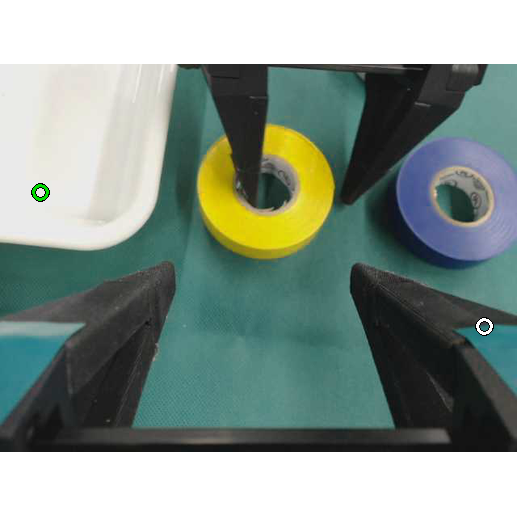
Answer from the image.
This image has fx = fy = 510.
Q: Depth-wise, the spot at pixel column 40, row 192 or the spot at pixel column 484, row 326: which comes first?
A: The spot at pixel column 484, row 326.
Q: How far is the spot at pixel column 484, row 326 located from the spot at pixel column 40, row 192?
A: About 244 millimeters.
